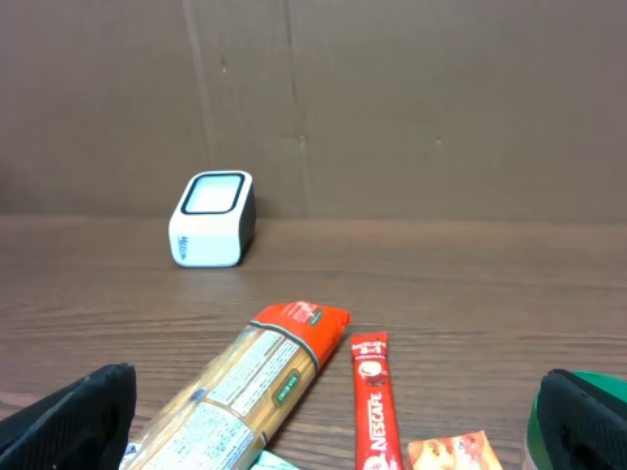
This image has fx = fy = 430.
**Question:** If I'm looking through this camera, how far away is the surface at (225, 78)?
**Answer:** ~23.7 in

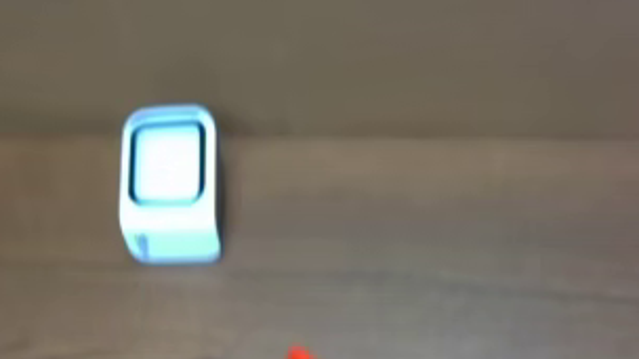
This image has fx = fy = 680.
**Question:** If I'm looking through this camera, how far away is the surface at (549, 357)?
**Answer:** ~22.4 in

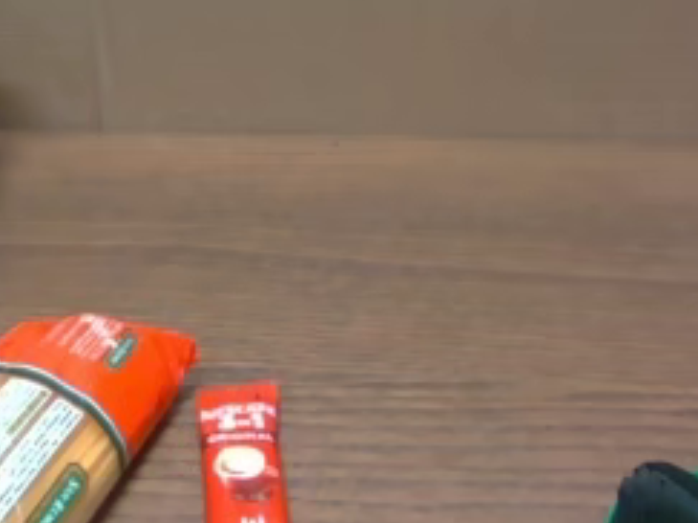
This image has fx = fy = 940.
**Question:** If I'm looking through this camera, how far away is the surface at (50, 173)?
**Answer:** ~22.4 in

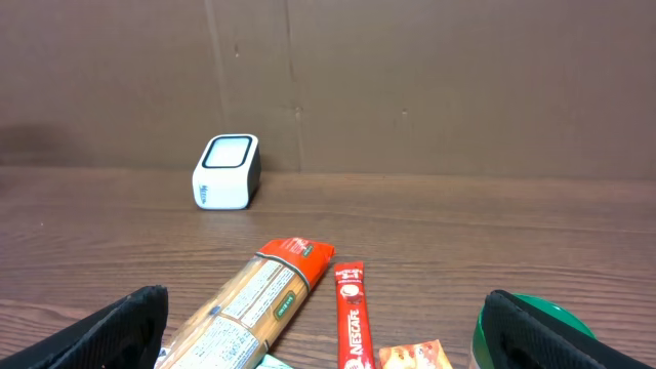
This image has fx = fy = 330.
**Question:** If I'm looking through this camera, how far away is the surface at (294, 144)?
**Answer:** ~25.1 in

